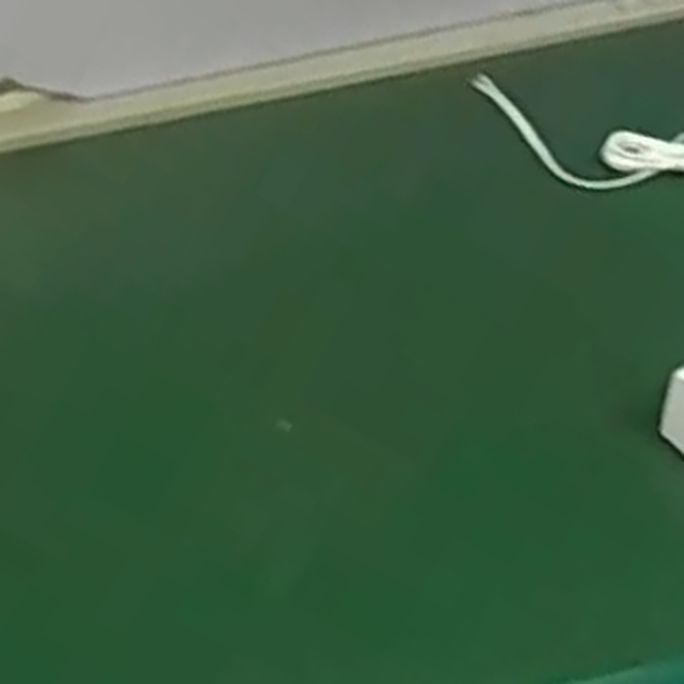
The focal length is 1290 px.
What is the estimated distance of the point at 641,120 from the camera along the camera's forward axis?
2.201ft

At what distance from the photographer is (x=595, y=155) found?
65.9 centimetres

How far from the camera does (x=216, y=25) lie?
0.803 metres

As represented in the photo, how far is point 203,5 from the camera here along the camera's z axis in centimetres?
79.4

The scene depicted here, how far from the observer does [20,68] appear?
786 mm

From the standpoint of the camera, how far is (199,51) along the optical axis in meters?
0.811

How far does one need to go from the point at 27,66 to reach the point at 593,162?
1.142 feet

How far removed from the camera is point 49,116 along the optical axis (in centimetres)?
74.3

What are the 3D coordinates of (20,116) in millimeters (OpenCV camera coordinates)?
(-179, -126, 744)

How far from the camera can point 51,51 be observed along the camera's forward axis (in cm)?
78.4

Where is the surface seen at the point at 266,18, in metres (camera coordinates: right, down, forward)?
(-0.046, -0.200, 0.807)

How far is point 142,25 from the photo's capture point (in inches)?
31.17

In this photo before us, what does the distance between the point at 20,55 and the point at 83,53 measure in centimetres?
3.6

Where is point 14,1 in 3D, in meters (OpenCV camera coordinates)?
(-0.186, -0.195, 0.760)
